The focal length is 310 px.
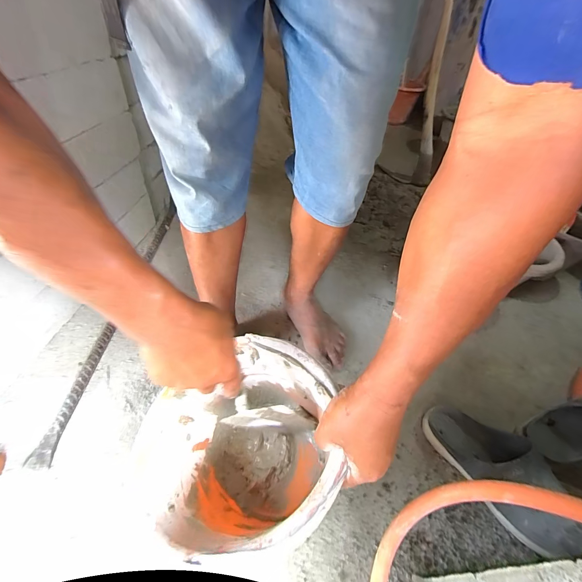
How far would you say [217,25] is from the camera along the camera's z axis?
1.052ft

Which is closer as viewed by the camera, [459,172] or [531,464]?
[459,172]

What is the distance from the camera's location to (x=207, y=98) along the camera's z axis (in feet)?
1.186

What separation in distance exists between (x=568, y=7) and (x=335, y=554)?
0.568 m

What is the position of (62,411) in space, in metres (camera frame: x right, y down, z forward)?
(-0.376, 0.198, 0.512)

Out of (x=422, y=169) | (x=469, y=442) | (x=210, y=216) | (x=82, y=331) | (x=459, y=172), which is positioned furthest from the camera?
(x=422, y=169)

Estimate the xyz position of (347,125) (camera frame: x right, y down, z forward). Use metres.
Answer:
(0.066, -0.193, 0.365)

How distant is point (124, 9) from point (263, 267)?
1.835ft

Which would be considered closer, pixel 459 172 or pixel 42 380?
pixel 459 172

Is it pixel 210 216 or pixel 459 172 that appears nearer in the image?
pixel 459 172

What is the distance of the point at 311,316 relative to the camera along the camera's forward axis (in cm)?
65.5

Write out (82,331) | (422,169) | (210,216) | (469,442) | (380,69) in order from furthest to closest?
1. (422,169)
2. (82,331)
3. (469,442)
4. (210,216)
5. (380,69)

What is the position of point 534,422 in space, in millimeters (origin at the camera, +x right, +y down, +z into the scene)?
(440, 237, 564)

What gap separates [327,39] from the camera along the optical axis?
0.330 meters

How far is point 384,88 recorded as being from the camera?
358 mm

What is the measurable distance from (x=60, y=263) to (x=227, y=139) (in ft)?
0.902

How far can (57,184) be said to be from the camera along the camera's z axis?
0.647 ft

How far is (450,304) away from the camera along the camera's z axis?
0.221 metres

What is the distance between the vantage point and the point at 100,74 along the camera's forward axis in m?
0.635

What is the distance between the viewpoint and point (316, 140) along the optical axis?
39.7 centimetres

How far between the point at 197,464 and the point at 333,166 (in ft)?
1.485

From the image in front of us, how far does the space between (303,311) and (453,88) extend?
151.3cm

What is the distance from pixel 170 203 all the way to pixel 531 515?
1085 millimetres
